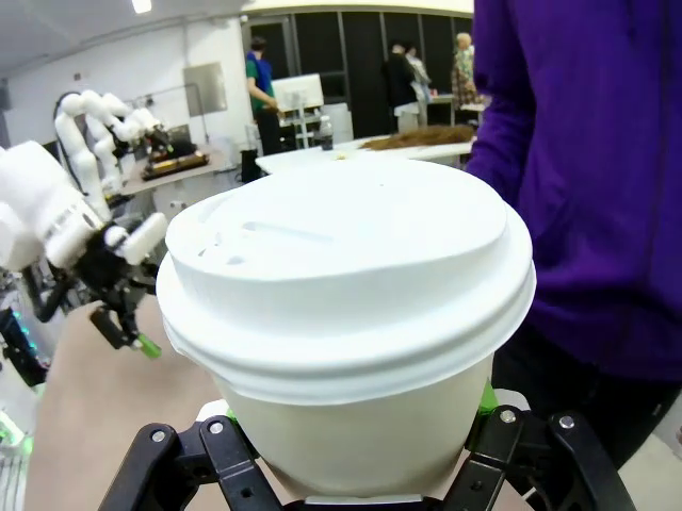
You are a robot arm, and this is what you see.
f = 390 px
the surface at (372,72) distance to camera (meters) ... 6.06
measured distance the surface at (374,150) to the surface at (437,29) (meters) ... 5.76
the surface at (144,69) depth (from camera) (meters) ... 4.92
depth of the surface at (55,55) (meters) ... 4.16
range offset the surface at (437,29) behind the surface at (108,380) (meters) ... 5.41
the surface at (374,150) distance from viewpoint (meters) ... 1.83
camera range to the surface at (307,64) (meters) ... 5.70
